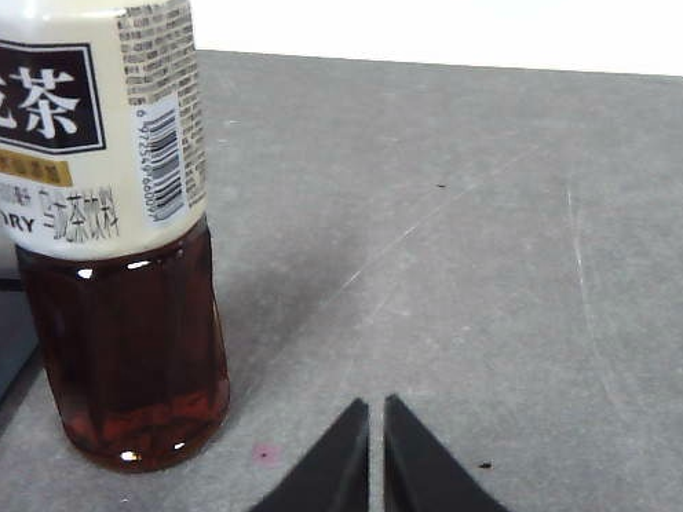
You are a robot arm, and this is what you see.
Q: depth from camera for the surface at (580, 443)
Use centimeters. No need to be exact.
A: 26
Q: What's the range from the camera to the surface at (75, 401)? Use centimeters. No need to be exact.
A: 22
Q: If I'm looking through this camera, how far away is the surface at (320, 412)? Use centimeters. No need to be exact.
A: 27
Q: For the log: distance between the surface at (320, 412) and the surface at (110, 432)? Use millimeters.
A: 84
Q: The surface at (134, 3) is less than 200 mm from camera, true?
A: Yes
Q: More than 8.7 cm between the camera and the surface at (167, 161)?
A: Yes
